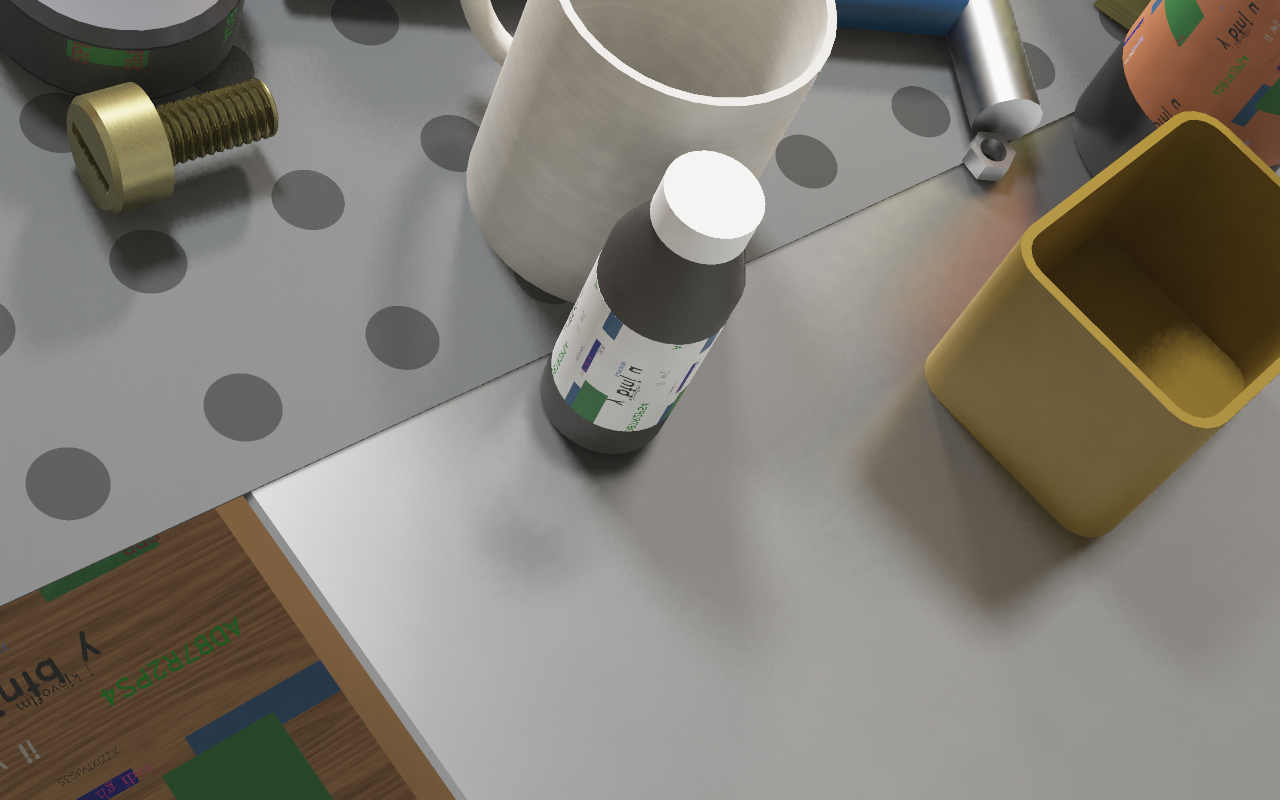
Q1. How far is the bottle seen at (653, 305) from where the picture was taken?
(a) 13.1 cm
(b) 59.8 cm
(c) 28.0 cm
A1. (b) 59.8 cm

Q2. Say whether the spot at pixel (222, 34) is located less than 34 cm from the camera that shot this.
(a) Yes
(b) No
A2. (b) No

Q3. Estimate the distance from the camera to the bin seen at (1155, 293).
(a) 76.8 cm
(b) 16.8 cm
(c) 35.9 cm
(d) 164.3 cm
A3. (a) 76.8 cm

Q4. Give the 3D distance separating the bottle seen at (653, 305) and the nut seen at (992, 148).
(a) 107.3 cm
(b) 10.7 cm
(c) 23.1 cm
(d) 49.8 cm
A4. (c) 23.1 cm

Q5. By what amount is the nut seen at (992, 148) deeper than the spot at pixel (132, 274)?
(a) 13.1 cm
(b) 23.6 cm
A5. (a) 13.1 cm

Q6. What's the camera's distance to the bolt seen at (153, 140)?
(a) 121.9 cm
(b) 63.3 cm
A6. (b) 63.3 cm

